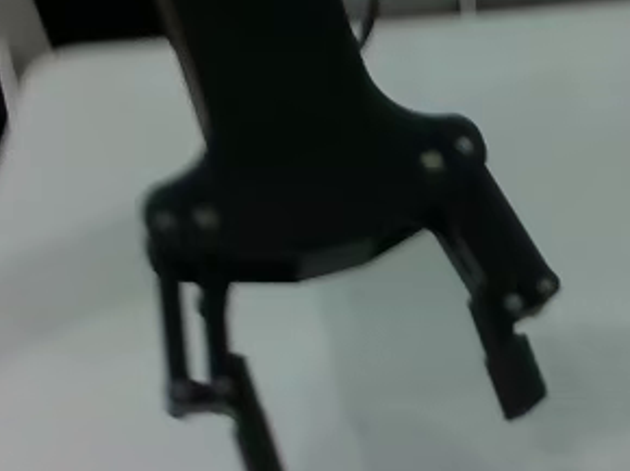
Looking through the camera, pixel (626, 370) is about 19 inches away.
Measured from the camera, pixel (618, 252) is 22 inches away.
In the comparison between pixel (481, 59) and pixel (574, 317), the closer to the camera is pixel (574, 317).
Between pixel (426, 437) and pixel (578, 220), the object deeper in the scene is pixel (578, 220).
The distance from the camera to pixel (118, 335) comes out to 21 inches.
The real-world distance between pixel (626, 370) and pixel (118, 335) is approximately 8 inches.
